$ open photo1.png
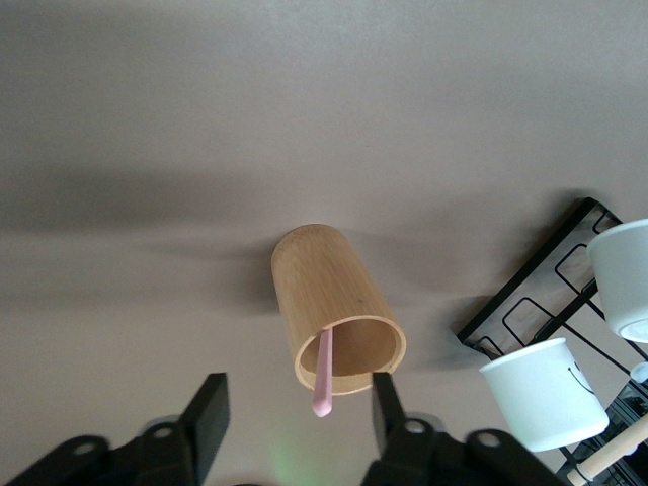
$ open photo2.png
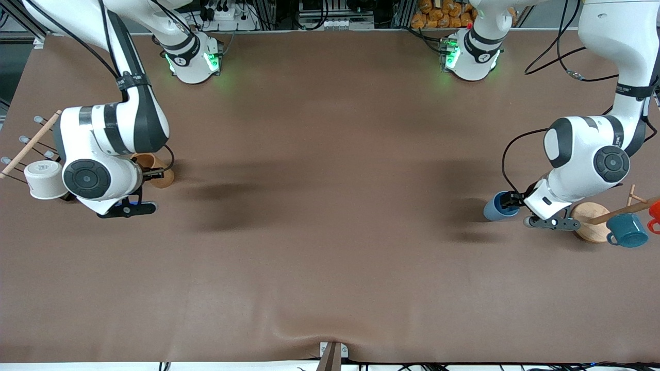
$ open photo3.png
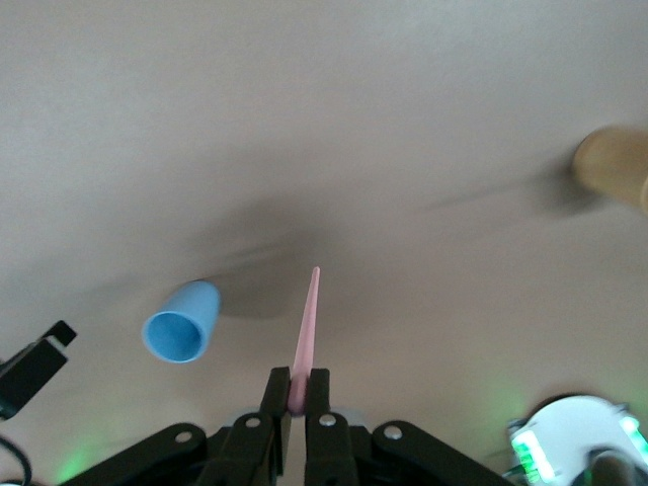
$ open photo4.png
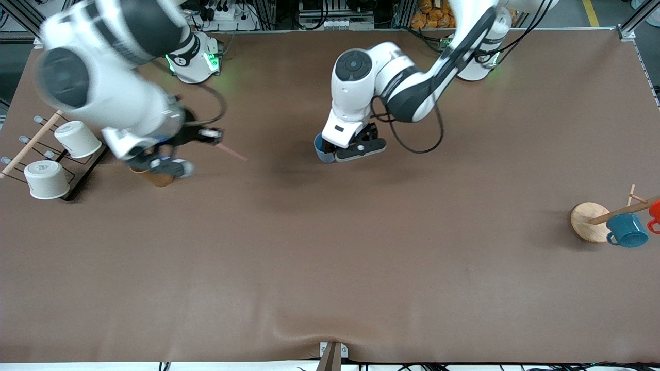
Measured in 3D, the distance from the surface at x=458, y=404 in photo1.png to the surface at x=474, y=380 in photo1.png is 5.3 cm.
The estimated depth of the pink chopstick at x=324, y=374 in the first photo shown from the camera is 20.0 cm.
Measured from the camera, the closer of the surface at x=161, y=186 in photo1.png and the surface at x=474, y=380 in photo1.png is the surface at x=161, y=186 in photo1.png.
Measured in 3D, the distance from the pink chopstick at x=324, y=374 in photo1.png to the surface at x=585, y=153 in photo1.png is 36.4 cm.
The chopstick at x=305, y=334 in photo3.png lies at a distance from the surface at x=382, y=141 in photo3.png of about 34.5 cm.
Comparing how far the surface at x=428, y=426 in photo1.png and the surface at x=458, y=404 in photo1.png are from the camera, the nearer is the surface at x=428, y=426 in photo1.png.
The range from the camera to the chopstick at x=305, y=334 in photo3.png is 19.6 cm.
